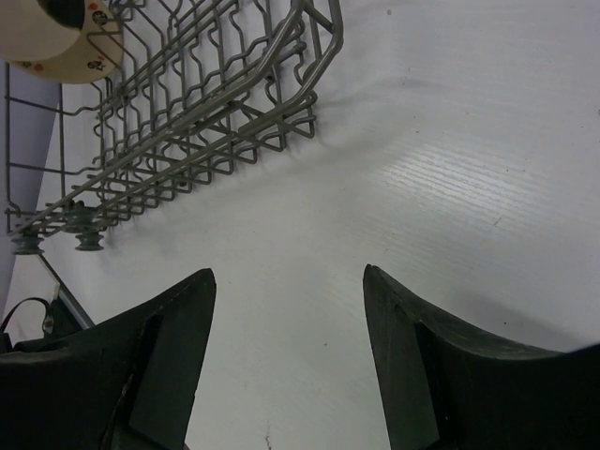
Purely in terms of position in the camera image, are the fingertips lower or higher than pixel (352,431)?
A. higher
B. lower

A. higher

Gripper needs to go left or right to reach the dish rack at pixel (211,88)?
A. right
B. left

B. left

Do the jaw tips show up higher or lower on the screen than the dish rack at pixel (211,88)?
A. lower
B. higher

A. lower

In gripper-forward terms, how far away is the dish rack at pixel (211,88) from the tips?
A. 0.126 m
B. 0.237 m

B. 0.237 m

